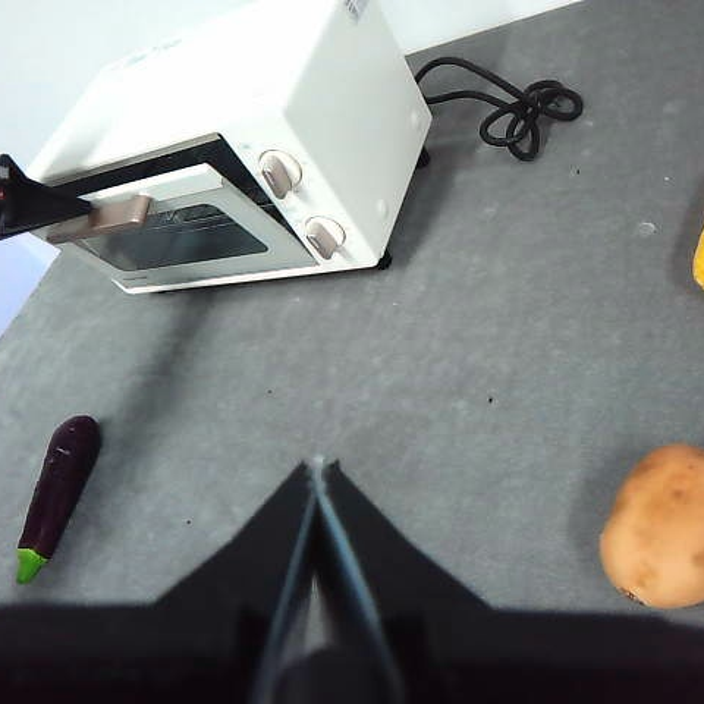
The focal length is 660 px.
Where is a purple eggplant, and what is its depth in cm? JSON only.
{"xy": [59, 492], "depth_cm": 64.5}
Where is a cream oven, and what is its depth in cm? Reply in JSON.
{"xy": [269, 103], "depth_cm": 49.3}
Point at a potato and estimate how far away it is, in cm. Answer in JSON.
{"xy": [678, 525], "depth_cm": 33.0}
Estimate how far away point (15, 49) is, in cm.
102.3
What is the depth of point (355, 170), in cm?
56.7
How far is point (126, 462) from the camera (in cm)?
66.0
